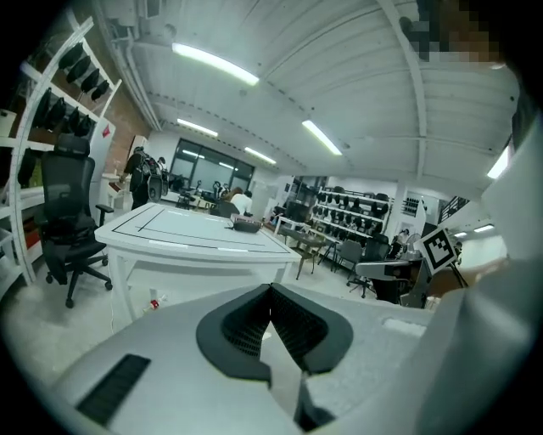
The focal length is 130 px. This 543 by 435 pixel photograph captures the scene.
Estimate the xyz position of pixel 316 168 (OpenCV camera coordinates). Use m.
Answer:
(1.784, -1.912, 4.637)

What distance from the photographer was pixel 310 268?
8.129ft

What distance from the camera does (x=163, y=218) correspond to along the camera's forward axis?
503 millimetres

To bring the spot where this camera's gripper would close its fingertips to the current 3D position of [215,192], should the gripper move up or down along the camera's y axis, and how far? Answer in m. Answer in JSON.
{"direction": "up", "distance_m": 0.676}

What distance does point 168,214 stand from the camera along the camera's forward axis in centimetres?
59.2

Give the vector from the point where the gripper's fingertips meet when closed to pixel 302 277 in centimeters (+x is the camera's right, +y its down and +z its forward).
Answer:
(53.3, 97.2, 193.8)

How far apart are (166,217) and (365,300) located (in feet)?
8.974

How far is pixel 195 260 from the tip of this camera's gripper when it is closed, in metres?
0.374

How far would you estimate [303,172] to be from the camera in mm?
5108

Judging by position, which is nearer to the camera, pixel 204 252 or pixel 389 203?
pixel 204 252

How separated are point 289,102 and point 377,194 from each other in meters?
2.840

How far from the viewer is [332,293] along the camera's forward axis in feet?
5.619

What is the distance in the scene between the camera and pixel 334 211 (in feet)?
10.750

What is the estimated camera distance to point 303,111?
2.006 meters

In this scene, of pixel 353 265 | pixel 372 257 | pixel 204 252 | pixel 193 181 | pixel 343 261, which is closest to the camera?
pixel 204 252

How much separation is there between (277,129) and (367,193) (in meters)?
2.875

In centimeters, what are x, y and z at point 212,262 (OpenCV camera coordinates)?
(-20.1, 15.3, 40.6)

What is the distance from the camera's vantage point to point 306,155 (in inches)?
155.59

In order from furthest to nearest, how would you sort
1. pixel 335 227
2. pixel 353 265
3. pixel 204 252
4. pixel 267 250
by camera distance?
pixel 335 227
pixel 353 265
pixel 267 250
pixel 204 252

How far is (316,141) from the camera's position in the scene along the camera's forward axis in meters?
2.924

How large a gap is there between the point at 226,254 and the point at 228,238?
0.523 feet

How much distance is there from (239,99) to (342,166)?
11.377ft

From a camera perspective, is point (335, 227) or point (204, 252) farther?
point (335, 227)

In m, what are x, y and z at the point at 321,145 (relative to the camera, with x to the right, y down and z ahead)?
(1.365, -1.931, 3.029)

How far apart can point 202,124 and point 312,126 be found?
357.1 cm

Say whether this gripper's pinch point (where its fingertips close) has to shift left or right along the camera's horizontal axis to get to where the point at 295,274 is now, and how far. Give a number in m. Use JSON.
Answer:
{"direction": "right", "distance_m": 0.418}

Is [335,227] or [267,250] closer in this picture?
[267,250]
